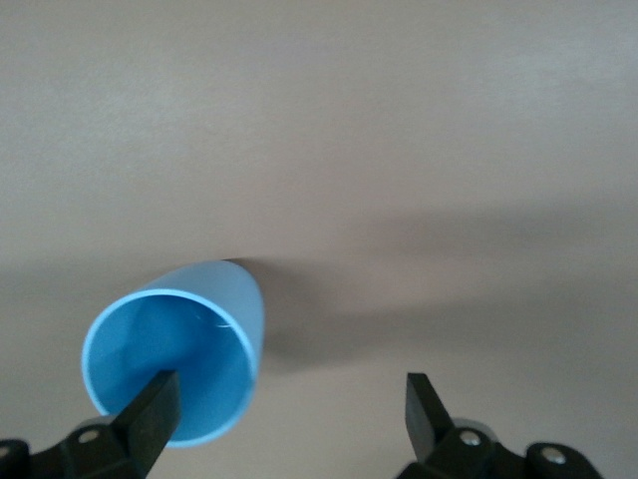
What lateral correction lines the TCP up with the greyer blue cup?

8.0 centimetres to the left

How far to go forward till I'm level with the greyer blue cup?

11.2 centimetres

